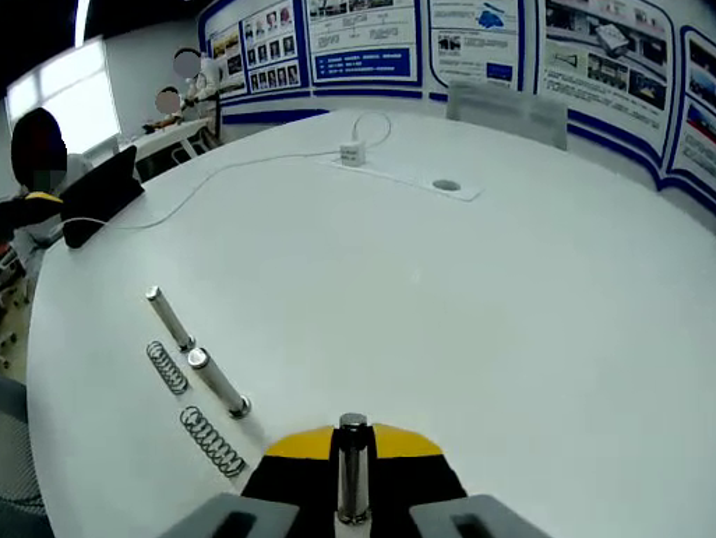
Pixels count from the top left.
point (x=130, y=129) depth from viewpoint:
114.4 inches
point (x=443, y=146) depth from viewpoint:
22.9 inches
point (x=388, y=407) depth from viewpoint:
6.3 inches
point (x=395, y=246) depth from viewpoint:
11.3 inches
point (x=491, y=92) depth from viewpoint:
30.8 inches
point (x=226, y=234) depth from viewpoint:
13.0 inches
